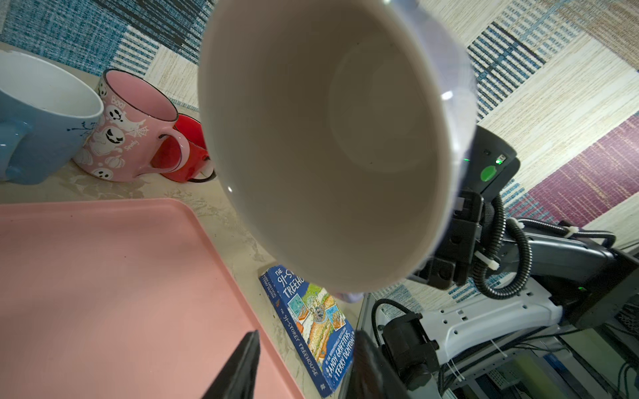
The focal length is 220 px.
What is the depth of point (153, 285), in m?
0.264
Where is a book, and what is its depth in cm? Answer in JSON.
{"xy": [318, 327], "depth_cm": 38.9}
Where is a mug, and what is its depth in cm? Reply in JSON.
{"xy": [138, 118], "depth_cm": 27.1}
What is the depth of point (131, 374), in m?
0.201
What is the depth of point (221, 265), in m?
0.348
